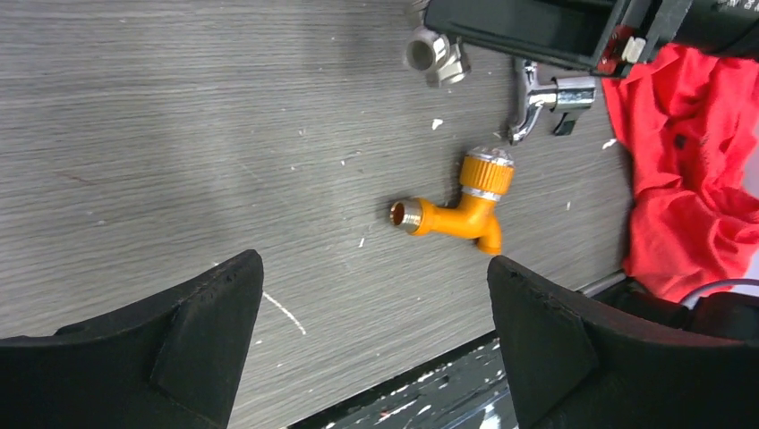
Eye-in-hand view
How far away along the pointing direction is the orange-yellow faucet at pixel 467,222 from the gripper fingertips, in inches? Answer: About 4.0 in, forward only.
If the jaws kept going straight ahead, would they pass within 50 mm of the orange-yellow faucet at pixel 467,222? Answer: No
